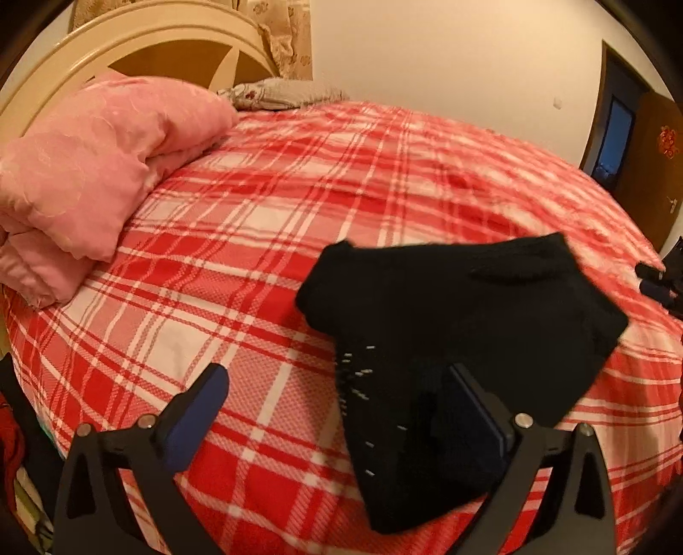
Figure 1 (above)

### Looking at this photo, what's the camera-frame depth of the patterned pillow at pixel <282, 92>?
30.4 inches

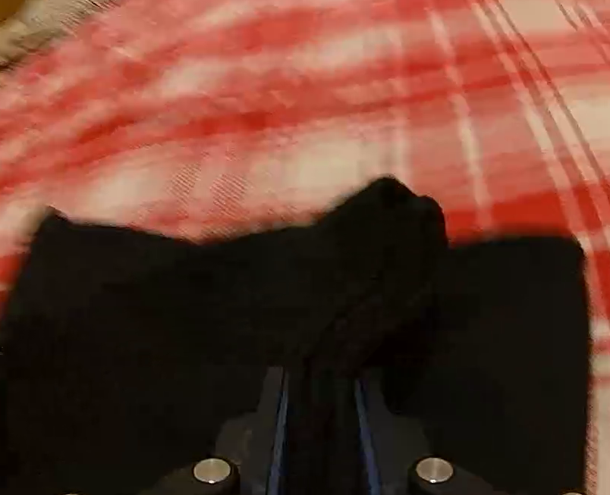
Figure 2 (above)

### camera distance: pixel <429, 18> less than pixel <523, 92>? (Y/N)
N

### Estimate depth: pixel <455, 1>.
14.4 inches

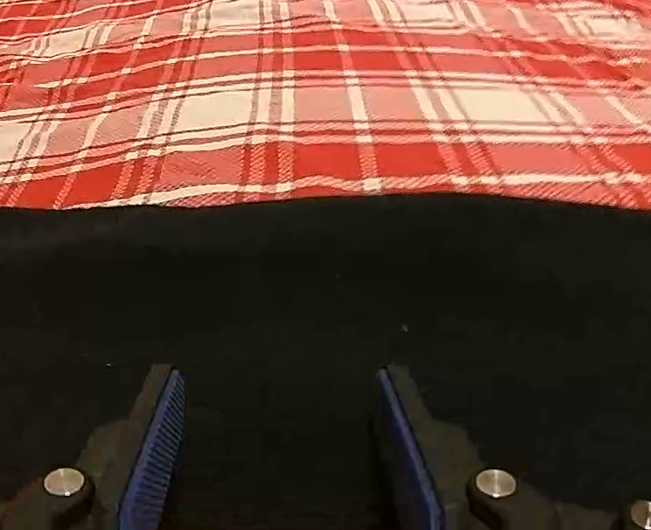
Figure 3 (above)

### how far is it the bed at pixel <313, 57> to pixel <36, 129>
8.0 inches

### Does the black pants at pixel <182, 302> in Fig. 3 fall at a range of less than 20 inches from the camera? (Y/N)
Y

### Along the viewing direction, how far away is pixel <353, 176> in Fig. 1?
13.8 inches

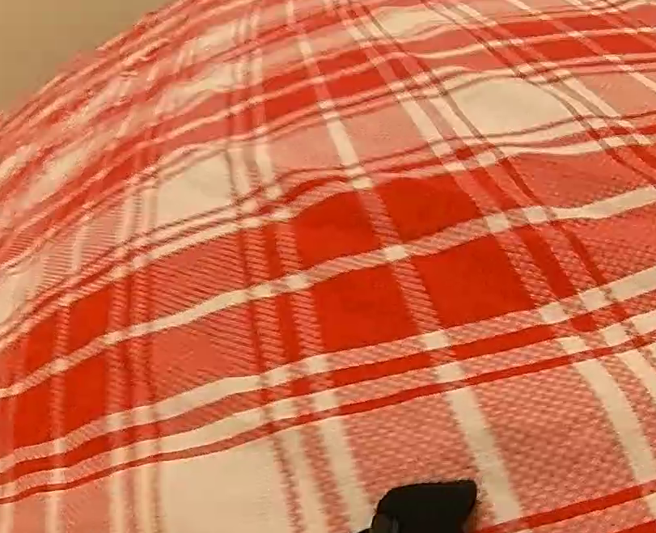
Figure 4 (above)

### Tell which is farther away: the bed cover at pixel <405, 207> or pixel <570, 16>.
Pixel <570, 16>

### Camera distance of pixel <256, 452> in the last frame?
5.9 inches

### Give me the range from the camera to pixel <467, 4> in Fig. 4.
13.7 inches

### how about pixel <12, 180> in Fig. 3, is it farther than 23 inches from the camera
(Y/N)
N

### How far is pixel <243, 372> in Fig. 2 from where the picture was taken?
6.7 inches

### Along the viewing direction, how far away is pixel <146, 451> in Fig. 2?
6.5 inches

